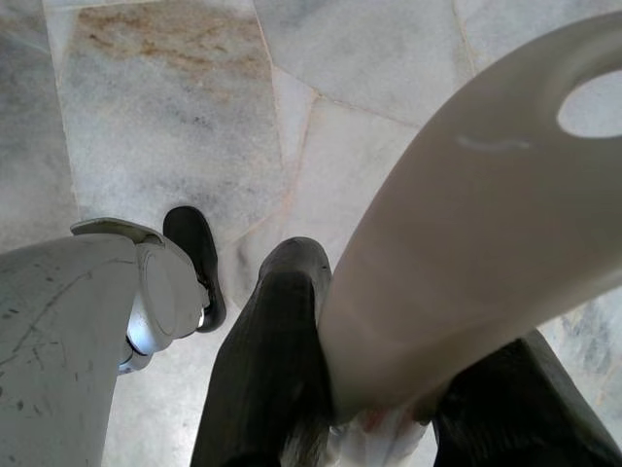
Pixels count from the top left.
Depth of the surface at (157, 408) from the viewer? Answer in a sentence.
The surface at (157, 408) lies at roughly 25.4 inches from the camera.

depth from camera for the surface at (464, 39)
Answer in a sentence.
The surface at (464, 39) lies at roughly 25.8 inches from the camera.

Quick one: depth of the surface at (358, 92)? Answer in a sentence.
The surface at (358, 92) is at a depth of 25.2 inches.

what depth is the surface at (511, 287) at
Answer in a sentence.
The camera is separated from the surface at (511, 287) by 2.8 inches.

How far does the surface at (56, 201) lie from the point of view of this shot? Answer in a sentence.
In camera coordinates, the surface at (56, 201) has a depth of 23.5 inches.

How long would a straight line from the surface at (511, 287) to the surface at (112, 179) be? Reply in plain English.
Straight-line distance, the surface at (511, 287) to the surface at (112, 179): 25.2 inches.

